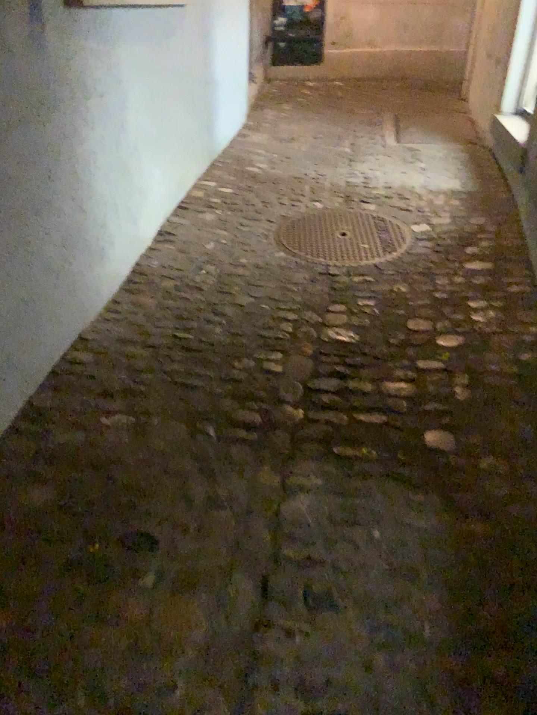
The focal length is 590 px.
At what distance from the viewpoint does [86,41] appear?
2.14 m

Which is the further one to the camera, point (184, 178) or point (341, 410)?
point (184, 178)

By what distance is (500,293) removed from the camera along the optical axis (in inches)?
99.1

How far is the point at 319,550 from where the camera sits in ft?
4.78

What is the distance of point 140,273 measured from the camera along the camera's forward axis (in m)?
2.65

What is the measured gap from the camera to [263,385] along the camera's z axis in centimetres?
201

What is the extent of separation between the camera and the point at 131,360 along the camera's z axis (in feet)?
6.84

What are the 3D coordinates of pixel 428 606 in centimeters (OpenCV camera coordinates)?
(36, 57, 131)

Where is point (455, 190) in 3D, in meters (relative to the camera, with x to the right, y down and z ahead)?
(1.15, -0.98, 3.62)

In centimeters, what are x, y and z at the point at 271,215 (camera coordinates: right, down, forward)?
(2, -76, 331)

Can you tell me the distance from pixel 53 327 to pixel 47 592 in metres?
0.94

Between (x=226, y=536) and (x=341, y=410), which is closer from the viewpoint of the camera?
(x=226, y=536)

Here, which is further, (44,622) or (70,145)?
(70,145)

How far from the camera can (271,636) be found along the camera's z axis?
1266 millimetres

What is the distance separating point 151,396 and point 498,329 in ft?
4.37

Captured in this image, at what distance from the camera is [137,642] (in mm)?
1253

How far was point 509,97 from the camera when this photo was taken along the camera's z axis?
3957 millimetres

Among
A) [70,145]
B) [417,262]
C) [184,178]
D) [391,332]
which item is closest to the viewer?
[70,145]

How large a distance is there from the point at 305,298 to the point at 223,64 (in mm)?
2349

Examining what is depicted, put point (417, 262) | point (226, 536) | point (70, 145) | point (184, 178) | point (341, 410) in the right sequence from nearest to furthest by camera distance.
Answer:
1. point (226, 536)
2. point (341, 410)
3. point (70, 145)
4. point (417, 262)
5. point (184, 178)

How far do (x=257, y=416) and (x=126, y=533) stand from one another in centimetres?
57

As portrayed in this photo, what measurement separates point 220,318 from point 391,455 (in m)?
0.95

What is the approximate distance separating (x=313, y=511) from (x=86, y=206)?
140cm
